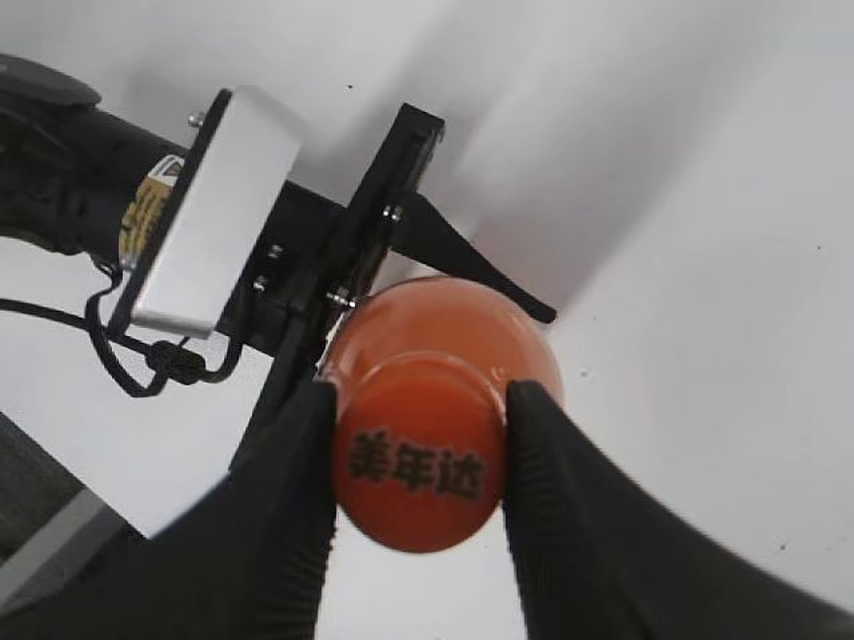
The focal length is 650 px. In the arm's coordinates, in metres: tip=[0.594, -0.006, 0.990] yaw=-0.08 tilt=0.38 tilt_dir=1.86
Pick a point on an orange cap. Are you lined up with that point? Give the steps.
Orange cap: pixel (416, 452)
Going straight down, the gripper lands at: (423, 432)
Gap right in the picture: about 0.001 m
Gap up in the picture: about 0.002 m
Picture right, in the arm's axes = (cos(yaw), sin(yaw)) = (cos(-0.08), sin(-0.08)) = (0.997, -0.080)
Picture up, in the arm's axes = (-sin(yaw), cos(yaw)) = (0.080, 0.997)
Move = gap right * picture right + gap up * picture up = 0.001 * (0.997, -0.080) + 0.002 * (0.080, 0.997) = (0.001, 0.002) m
Target = tip + move = (0.594, -0.006) + (0.001, 0.002) = (0.595, -0.004) m
Distance to move = sqrt(0.001^2 + 0.002^2) = 0.002 m
Lined up (within 0.02 m)? 0.002 < 0.02, so yes
